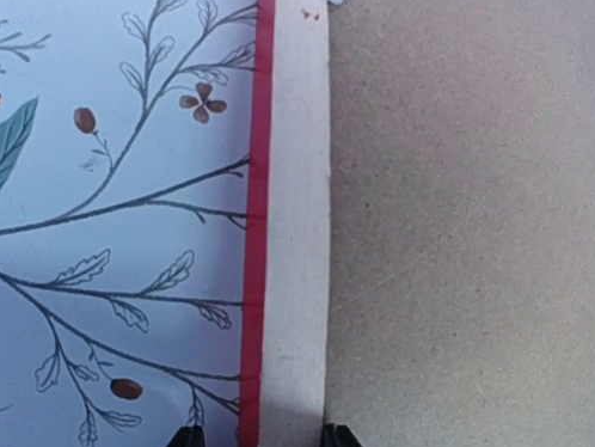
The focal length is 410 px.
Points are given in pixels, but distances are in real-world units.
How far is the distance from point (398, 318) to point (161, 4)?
117 mm

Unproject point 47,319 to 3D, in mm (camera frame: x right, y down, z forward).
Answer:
(-62, 24, 87)

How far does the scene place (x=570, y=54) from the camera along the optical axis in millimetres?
164

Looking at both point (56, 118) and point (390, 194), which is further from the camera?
point (390, 194)

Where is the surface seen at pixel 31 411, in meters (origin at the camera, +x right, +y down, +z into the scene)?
(-0.068, 0.049, 0.081)

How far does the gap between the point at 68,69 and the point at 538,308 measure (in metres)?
0.17

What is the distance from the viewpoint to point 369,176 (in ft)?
0.38

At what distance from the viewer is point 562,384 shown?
0.13 metres

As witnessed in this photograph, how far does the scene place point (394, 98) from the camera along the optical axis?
0.400ft

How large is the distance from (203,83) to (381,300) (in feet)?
0.26

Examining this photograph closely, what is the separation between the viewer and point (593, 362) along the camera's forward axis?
0.14 metres

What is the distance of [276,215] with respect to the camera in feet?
0.30

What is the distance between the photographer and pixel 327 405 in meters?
0.10

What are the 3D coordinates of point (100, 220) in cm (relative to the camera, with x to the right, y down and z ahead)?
(-5.0, -0.1, 9.5)

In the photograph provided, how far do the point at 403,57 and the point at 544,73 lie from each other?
79mm

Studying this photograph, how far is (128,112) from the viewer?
0.10 m

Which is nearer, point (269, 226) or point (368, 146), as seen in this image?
point (269, 226)

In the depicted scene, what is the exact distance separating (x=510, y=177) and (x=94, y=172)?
134mm

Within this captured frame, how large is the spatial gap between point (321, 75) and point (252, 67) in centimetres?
2.6

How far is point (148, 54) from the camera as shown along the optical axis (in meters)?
0.10

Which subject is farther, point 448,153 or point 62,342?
point 448,153
